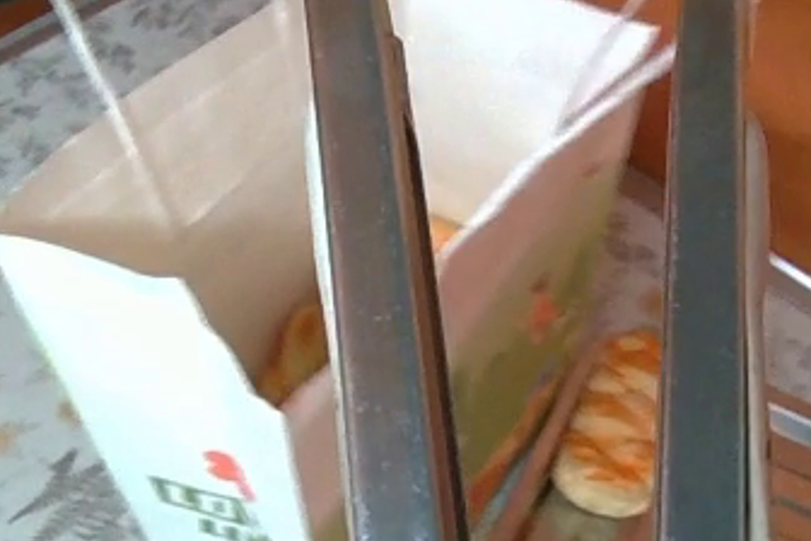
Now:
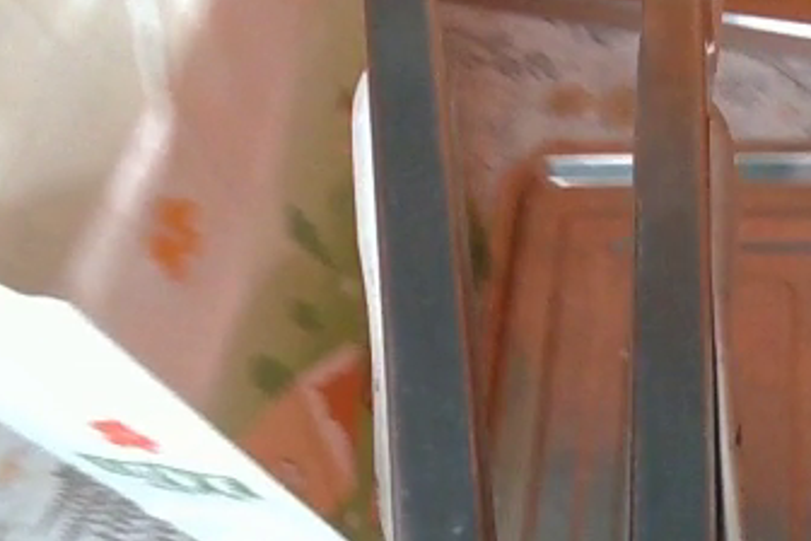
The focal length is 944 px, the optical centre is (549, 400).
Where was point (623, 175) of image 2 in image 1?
hidden
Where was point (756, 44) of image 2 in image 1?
out of view
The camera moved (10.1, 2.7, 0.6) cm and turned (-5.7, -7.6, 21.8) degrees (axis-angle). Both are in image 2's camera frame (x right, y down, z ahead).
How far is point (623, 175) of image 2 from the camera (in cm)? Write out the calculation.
In image 1: hidden, so can't triangulate
Depth by eye ~ 55.8 cm
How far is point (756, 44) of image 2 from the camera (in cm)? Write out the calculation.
In image 1: out of view, so can't triangulate
Depth by eye ~ 59.2 cm
